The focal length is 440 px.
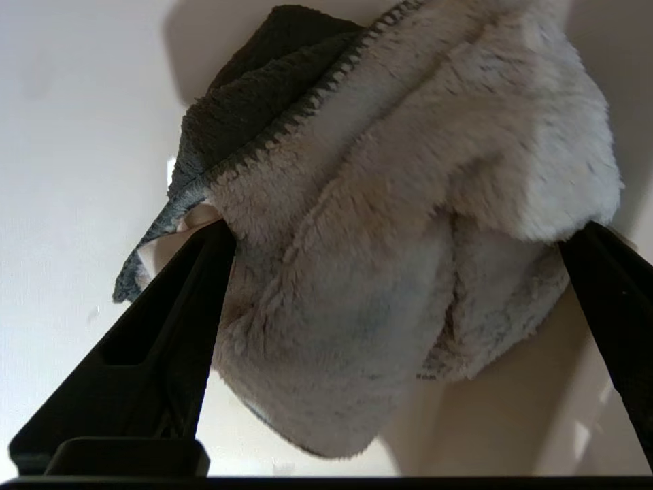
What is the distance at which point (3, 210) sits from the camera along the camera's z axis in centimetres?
14.9

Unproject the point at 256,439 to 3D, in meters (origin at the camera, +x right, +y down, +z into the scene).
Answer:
(-0.030, 0.082, 0.188)

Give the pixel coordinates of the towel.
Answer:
(398, 273)

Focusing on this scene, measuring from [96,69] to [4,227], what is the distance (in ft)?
0.197

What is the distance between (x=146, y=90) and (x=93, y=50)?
1.8cm

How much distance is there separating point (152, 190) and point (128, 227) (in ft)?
0.051

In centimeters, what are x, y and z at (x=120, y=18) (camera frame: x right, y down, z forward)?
(-6.2, -6.8, 13.8)

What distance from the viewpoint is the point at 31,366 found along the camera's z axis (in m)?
0.167

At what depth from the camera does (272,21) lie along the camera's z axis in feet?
0.440

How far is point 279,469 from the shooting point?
196 mm

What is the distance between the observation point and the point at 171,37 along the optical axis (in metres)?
0.139

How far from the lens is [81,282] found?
0.524 ft

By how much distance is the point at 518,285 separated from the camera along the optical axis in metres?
0.139

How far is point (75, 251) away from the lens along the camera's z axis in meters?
0.157

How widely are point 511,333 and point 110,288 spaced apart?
0.140 meters
